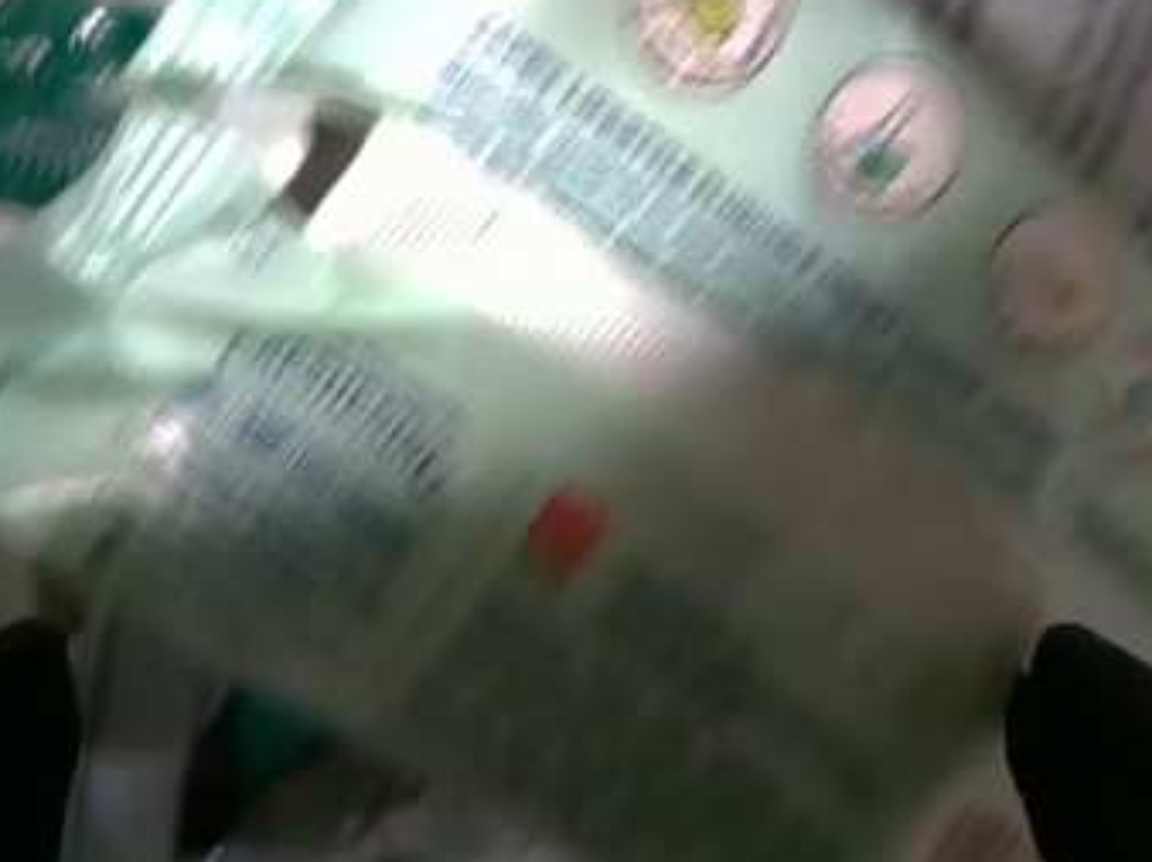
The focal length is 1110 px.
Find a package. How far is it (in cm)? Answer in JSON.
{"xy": [570, 373], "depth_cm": 9.0}
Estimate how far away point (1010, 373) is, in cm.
9.9
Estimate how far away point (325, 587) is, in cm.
8.9
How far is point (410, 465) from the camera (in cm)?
8.8
